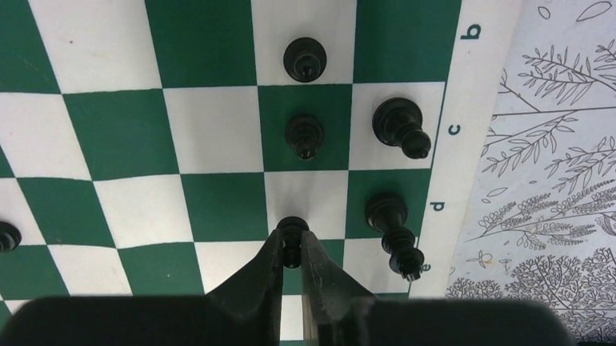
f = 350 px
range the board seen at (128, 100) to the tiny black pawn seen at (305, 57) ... 7.2 cm.
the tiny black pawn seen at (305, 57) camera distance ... 11.6 cm.
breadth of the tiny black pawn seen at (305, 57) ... 1.5 cm.
